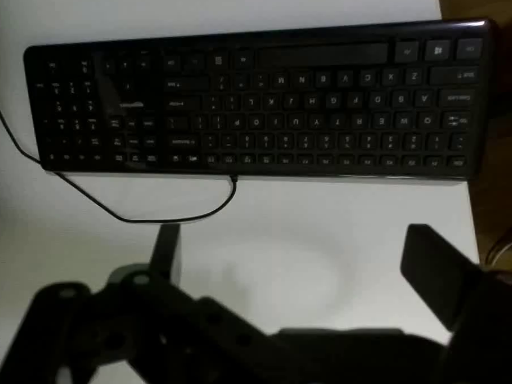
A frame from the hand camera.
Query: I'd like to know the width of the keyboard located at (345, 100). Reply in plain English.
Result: Something like 14cm.
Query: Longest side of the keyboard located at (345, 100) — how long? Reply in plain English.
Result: Probably 45cm.
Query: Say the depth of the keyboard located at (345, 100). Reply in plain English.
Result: It's roughly 38cm from the lens.
